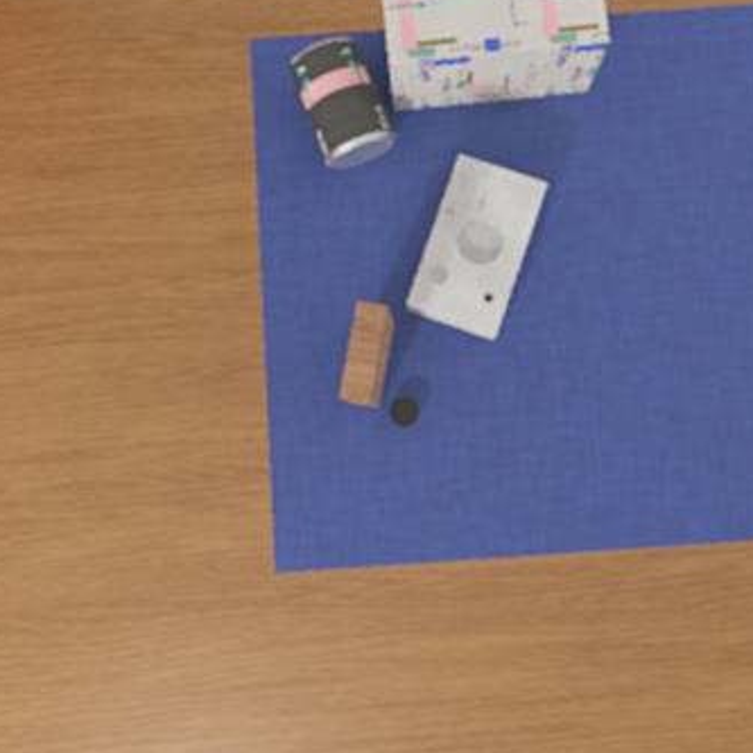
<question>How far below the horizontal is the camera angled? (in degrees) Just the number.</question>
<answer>86</answer>
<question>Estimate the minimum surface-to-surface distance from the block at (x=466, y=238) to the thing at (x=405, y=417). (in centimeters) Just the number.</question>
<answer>8.1</answer>
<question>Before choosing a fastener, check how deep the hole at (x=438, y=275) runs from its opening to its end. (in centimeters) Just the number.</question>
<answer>0.8</answer>
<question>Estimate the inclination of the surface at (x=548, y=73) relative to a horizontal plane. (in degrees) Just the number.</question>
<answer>90</answer>
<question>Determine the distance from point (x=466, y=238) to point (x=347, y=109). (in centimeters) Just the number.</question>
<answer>16.9</answer>
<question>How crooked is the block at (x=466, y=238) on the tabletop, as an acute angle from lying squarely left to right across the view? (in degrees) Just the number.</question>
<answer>71</answer>
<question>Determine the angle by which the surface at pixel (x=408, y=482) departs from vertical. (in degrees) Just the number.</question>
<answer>90</answer>
